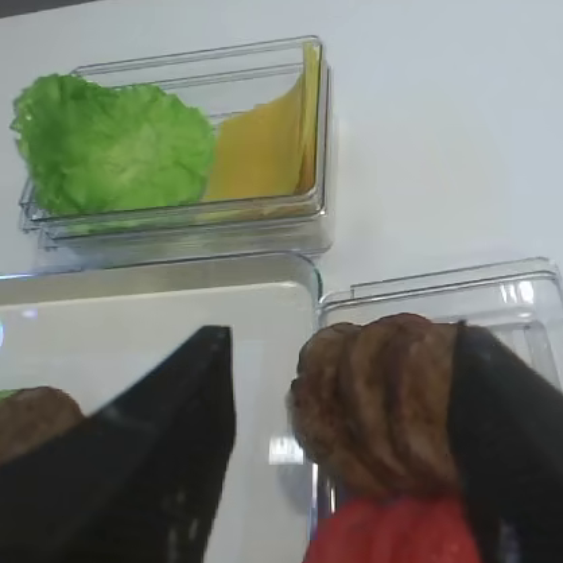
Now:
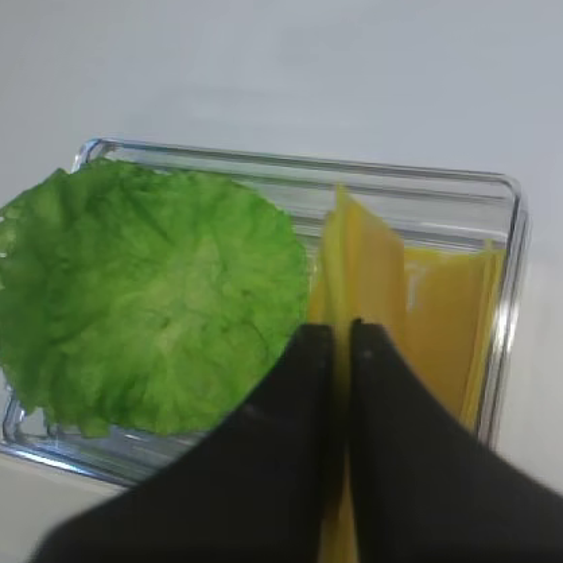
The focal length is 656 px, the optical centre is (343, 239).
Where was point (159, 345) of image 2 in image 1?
[120, 181]
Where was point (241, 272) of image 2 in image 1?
[170, 139]
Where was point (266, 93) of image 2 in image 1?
[172, 71]
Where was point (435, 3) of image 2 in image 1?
[270, 15]
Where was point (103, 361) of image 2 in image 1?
[85, 186]
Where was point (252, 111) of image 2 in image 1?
[164, 81]
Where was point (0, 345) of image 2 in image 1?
[28, 153]
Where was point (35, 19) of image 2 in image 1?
out of view
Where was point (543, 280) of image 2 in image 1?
[346, 125]
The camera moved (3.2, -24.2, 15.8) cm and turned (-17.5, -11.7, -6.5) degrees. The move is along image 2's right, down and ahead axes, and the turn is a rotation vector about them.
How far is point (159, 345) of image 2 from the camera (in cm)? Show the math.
Same point in image 1: (120, 181)
Lens distortion: small
With the camera's turn undone = (120, 181) rotated by (17.5, 11.7, 6.5) degrees = (270, -45)
Disparity in y = -45 - 345 = -390 px
Pixels from centre = -45 - 239 = -284 px
Depth = (focal length * move down - pixels from centre * move ahead) / disparity = (656 * (-24.2) - (-284) * 15.8) / (-390) = (-15875.2 - (-4487.2)) / (-390) = -11388 / (-390) = 29.2 cm
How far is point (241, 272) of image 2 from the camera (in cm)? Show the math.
Same point in image 1: (170, 139)
Lens distortion: small
With the camera's turn undone = (170, 139) rotated by (17.5, 11.7, 6.5) degrees = (323, -90)
Disparity in y = -90 - 272 = -362 px
Pixels from centre = -90 - 239 = -329 px
Depth = (focal length * move down - pixels from centre * move ahead) / disparity = (656 * (-24.2) - (-329) * 15.8) / (-362) = (-15875.2 - (-5198.2)) / (-362) = -10677 / (-362) = 29.5 cm
